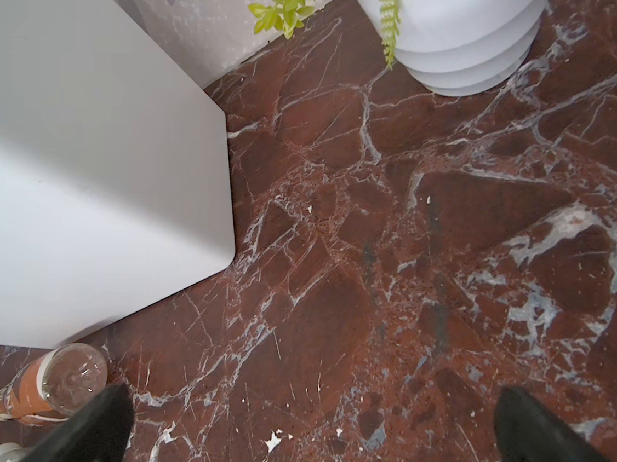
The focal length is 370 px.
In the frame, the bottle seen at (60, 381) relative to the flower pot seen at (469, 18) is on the left.
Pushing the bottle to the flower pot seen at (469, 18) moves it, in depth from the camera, closer
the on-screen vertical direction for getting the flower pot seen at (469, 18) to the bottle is down
